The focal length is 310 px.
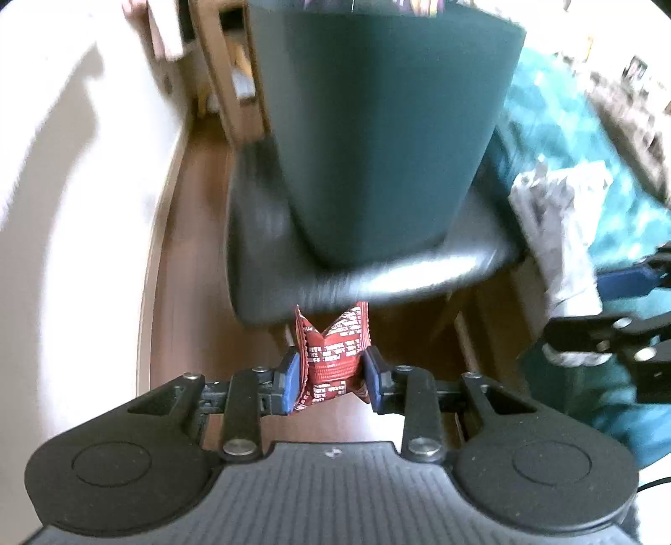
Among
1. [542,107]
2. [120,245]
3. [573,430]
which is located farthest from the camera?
[120,245]

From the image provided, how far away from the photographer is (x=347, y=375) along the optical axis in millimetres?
133

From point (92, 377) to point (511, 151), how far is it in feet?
2.961

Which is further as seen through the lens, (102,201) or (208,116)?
(208,116)

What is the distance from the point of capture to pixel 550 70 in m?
0.395

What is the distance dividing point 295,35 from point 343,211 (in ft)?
0.552

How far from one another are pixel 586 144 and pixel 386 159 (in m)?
0.402

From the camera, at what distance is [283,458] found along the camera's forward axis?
0.055 metres

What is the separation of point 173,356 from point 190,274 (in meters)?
0.256

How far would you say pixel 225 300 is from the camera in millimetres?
852

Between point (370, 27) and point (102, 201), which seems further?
point (102, 201)

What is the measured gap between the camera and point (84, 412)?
1.470 feet

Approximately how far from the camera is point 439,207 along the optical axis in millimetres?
319

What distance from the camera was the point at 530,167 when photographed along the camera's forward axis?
1.246ft

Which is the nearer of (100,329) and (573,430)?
(573,430)

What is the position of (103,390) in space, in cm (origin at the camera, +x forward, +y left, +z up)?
(53.6, 51.7, -25.5)

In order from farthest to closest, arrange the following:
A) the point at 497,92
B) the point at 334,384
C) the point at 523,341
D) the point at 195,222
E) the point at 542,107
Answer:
the point at 195,222 > the point at 523,341 > the point at 542,107 > the point at 497,92 > the point at 334,384

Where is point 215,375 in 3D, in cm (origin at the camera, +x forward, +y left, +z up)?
(75.8, 30.7, -25.8)

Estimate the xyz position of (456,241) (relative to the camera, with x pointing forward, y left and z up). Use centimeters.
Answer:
(39.4, -16.4, 4.7)

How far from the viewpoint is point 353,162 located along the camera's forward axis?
241 mm

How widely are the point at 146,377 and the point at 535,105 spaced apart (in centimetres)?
107.2

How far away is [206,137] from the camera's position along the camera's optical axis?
1179mm

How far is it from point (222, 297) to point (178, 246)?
10.11 inches
